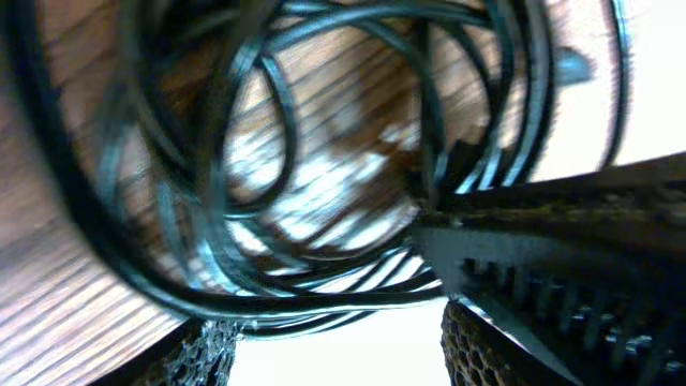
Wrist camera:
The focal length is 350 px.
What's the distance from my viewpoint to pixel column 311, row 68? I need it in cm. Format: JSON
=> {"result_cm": 8.9}
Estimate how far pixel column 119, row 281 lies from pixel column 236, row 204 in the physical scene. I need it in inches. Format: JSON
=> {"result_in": 1.5}
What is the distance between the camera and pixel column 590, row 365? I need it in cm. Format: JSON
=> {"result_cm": 6.9}
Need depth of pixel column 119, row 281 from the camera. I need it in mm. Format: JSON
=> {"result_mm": 95}
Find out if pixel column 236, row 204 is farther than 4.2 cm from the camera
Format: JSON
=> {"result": true}
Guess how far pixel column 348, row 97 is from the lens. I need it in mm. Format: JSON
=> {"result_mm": 98}
